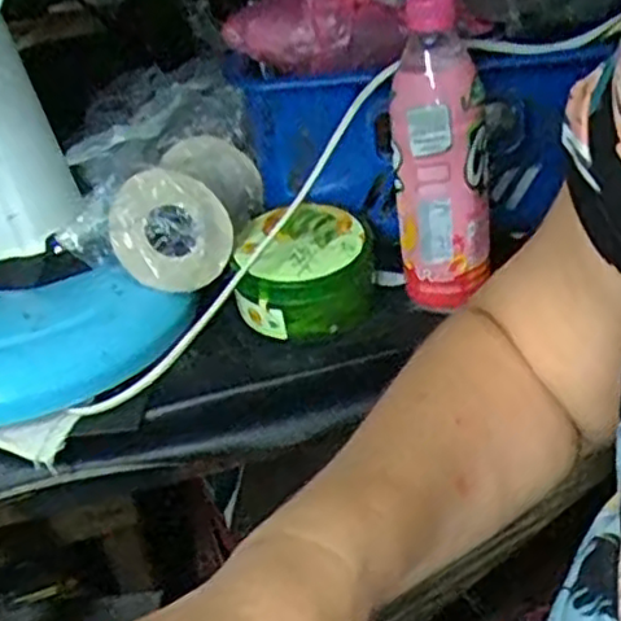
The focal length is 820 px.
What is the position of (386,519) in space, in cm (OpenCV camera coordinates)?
(2.6, 7.0, 27.2)

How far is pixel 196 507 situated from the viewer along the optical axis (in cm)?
85.1

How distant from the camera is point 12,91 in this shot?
0.632 metres

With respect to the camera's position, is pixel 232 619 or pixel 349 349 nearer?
pixel 232 619

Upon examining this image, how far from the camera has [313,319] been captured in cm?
57.4

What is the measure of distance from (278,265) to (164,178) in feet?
0.316

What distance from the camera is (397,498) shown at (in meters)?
0.280

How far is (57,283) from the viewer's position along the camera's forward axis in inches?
22.94

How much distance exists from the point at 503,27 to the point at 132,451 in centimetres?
39.1

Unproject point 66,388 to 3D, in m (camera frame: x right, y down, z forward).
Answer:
(-0.158, 0.051, 0.535)

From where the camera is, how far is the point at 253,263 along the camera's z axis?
21.61 inches

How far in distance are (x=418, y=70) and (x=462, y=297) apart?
0.538ft

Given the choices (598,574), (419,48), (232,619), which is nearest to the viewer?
(232,619)

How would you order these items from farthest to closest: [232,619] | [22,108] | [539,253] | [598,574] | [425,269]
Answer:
[22,108], [425,269], [539,253], [598,574], [232,619]

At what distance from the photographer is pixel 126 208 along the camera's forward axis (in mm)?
573

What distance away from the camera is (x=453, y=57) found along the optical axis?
1.687ft

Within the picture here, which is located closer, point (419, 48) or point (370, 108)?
point (419, 48)

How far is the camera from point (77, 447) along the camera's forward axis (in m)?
0.538

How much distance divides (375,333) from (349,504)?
31.8 cm

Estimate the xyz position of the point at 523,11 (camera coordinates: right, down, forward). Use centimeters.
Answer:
(14.6, -20.5, 57.0)

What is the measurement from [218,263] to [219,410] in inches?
4.04

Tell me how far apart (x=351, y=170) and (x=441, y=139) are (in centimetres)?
10.6

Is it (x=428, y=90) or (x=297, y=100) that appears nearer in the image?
(x=428, y=90)
